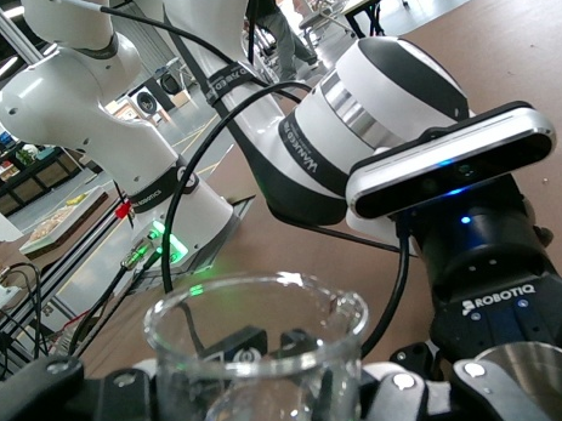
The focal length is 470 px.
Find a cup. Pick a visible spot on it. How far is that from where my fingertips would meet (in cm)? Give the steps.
Where the fingertips would meet: pixel (279, 339), depth ≈ 16.4 cm
Cup: pixel (260, 351), depth ≈ 13.5 cm
Forward = object depth − fingertip depth = 13.5 − 16.4 = -2.9 cm
Right of the fingertips ≈ -0.4 cm
Down from the fingertips ≈ -0.7 cm
Straight-line distance = √(forward² + right² + down²) = √((-2.9)² + (-0.4)² + (-0.7)²) = 3.0 cm
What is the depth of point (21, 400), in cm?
9.1
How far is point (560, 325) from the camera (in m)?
0.20
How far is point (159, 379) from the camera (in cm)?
10.5
